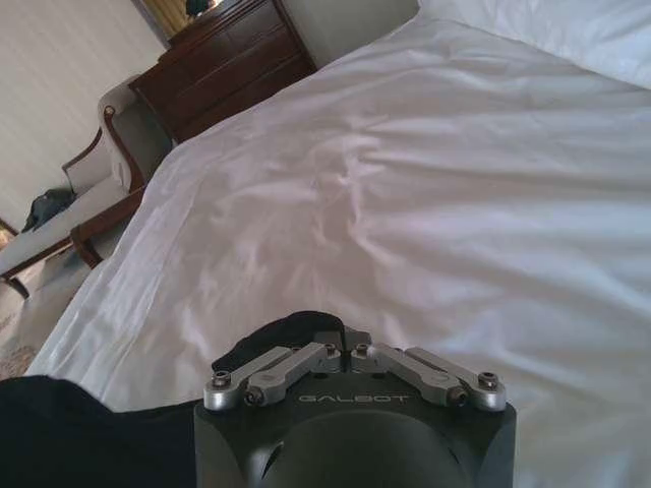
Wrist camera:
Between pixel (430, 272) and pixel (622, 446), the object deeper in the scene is pixel (430, 272).
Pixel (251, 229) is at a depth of 0.688 m.
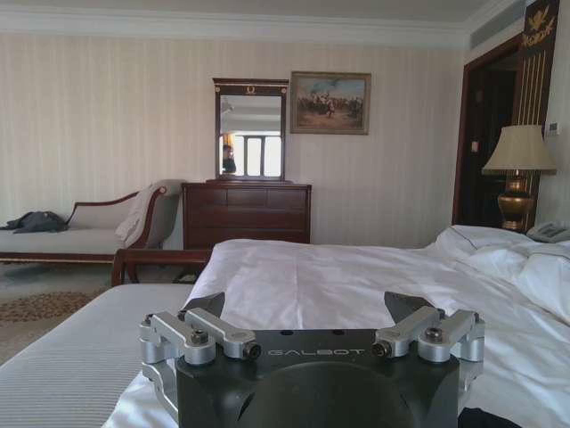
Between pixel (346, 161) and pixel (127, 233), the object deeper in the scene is pixel (346, 161).
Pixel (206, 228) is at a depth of 3.144 m.
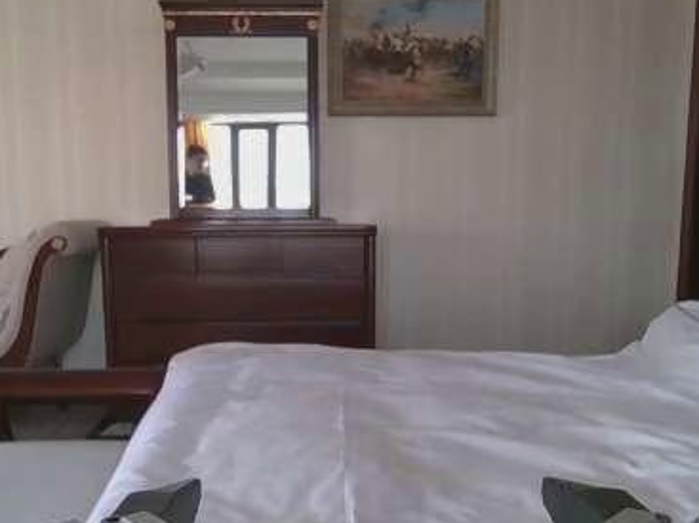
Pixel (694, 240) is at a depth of 3.621 m.
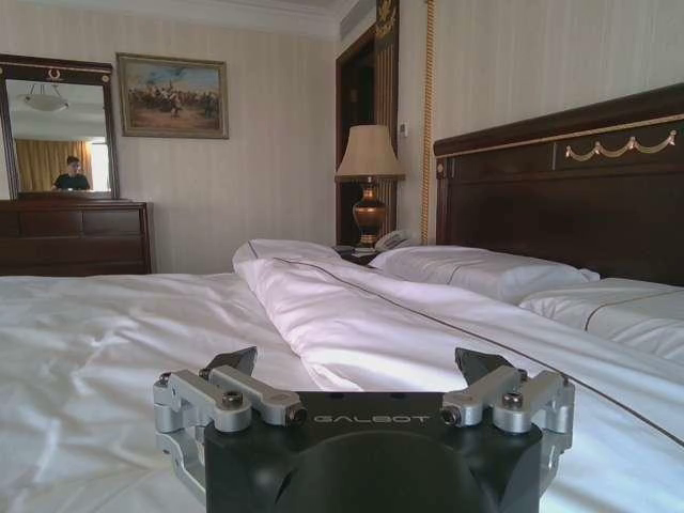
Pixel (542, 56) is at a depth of 1.554 m.
